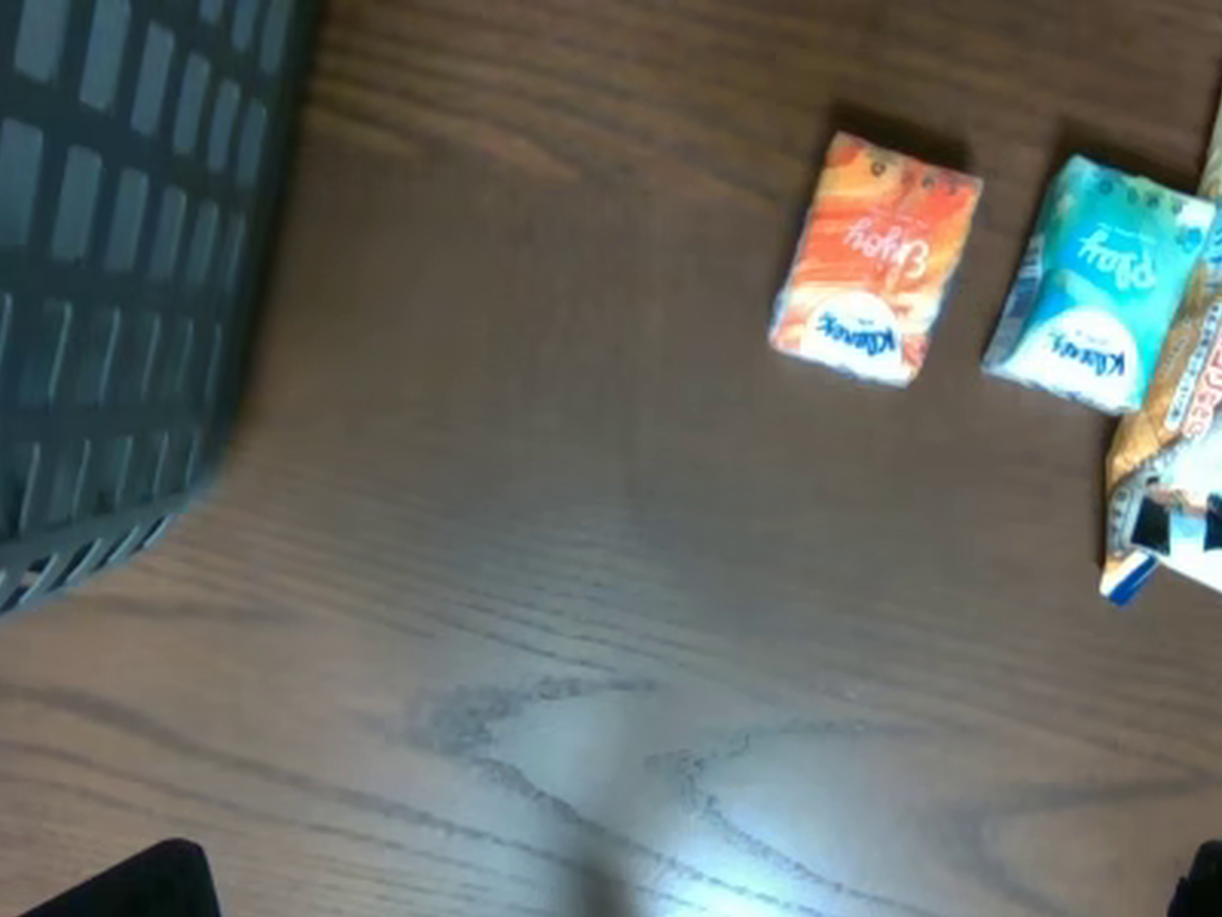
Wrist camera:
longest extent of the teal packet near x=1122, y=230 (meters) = 0.074
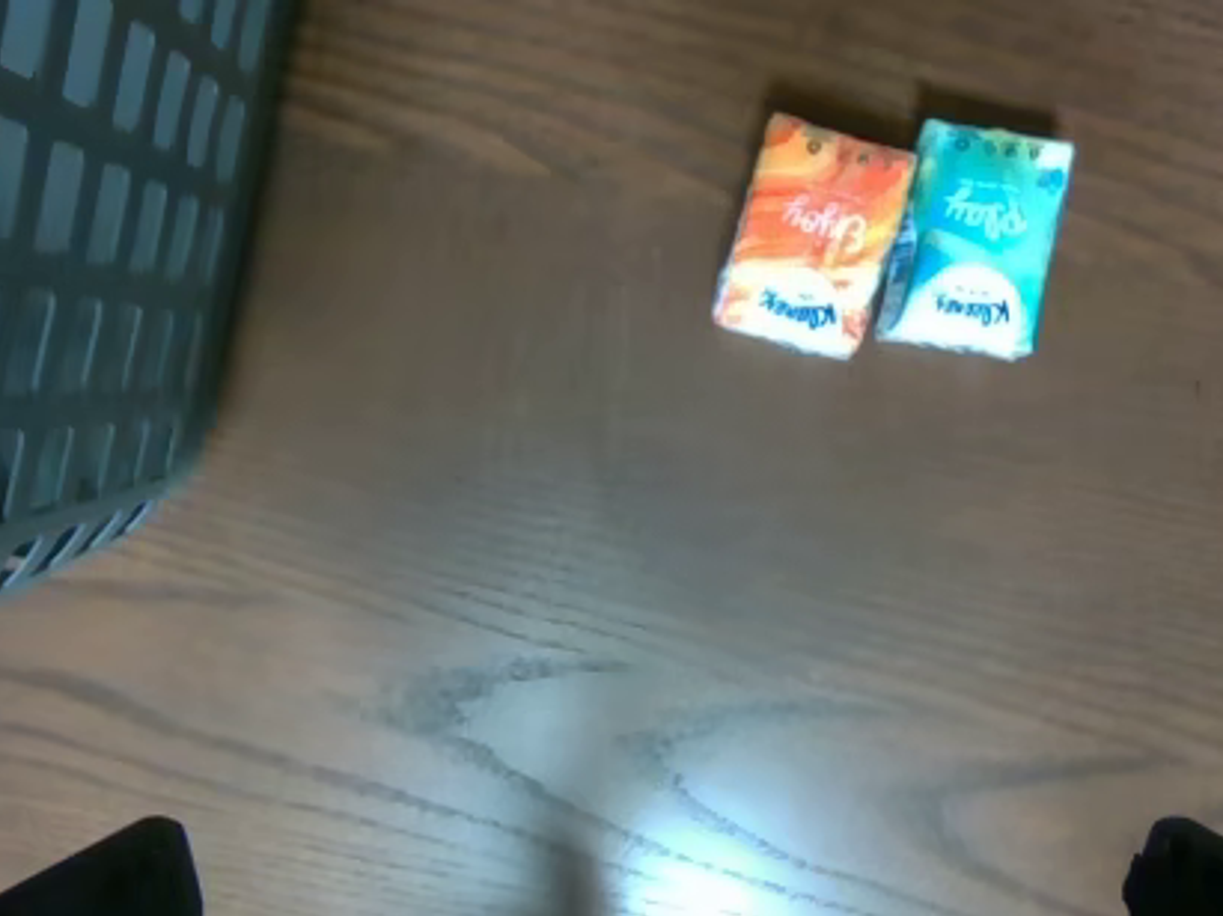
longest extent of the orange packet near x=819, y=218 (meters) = 0.073
